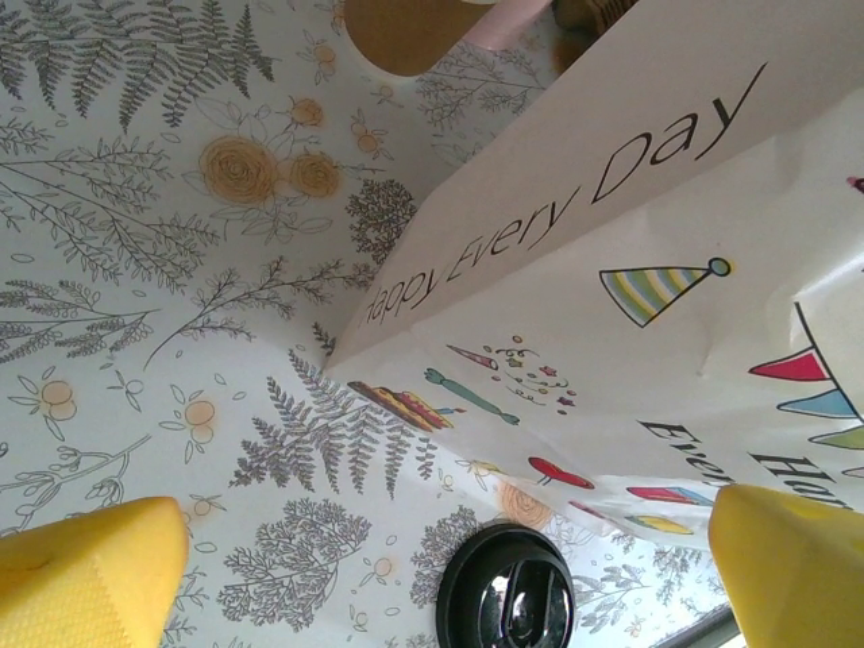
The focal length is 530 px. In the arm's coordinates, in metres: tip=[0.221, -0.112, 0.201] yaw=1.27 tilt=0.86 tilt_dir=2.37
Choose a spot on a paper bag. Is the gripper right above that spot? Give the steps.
Paper bag: pixel (616, 311)
Where the gripper would land: (264, 494)
Offset right in the picture ~ 0.042 m
Offset up in the picture ~ 0.043 m
Picture right, in the arm's axes = (cos(yaw), sin(yaw)) = (cos(1.27), sin(1.27)) = (0.296, 0.955)
Picture up, in the arm's axes = (-sin(yaw), cos(yaw)) = (-0.955, 0.296)
Move = offset right * picture right + offset up * picture up = 0.042 * (0.296, 0.955) + 0.043 * (-0.955, 0.296) = (-0.029, 0.053) m
New position = tip + move = (0.221, -0.112) + (-0.029, 0.053) = (0.192, -0.059) m
Length of the move = sqrt((-0.029)**2 + 0.053**2) = 0.060 m
Lined up (within 0.02 m)? 0.060 >= 0.02, so no
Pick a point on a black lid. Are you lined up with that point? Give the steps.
Black lid: pixel (505, 593)
Where the gripper would land: (264, 494)
Offset right in the picture ~ 0.125 m
Offset up in the picture ~ -0.052 m
Picture right, in the arm's axes = (cos(yaw), sin(yaw)) = (cos(1.27), sin(1.27)) = (0.296, 0.955)
Picture up, in the arm's axes = (-sin(yaw), cos(yaw)) = (-0.955, 0.296)
Move = offset right * picture right + offset up * picture up = 0.125 * (0.296, 0.955) + (-0.052) * (-0.955, 0.296) = (0.087, 0.104) m
New position = tip + move = (0.221, -0.112) + (0.087, 0.104) = (0.308, -0.008) m
Length of the move = sqrt(0.087**2 + 0.104**2) = 0.136 m
Lined up (within 0.02 m)? 0.136 >= 0.02, so no
